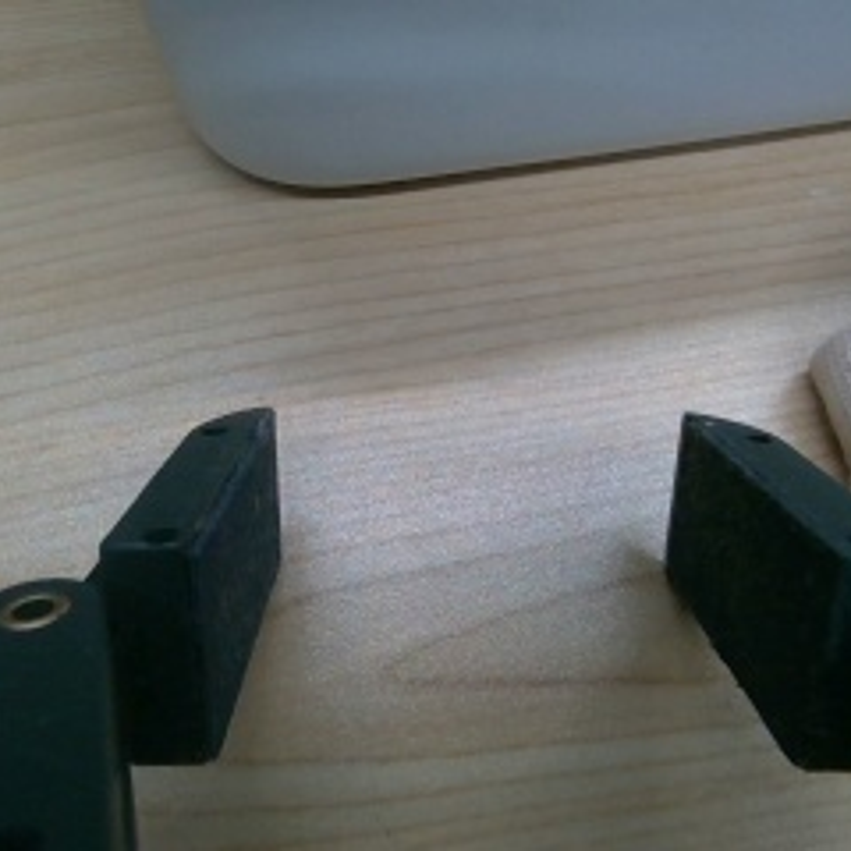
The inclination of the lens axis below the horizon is 60°.
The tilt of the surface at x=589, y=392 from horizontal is 0°.
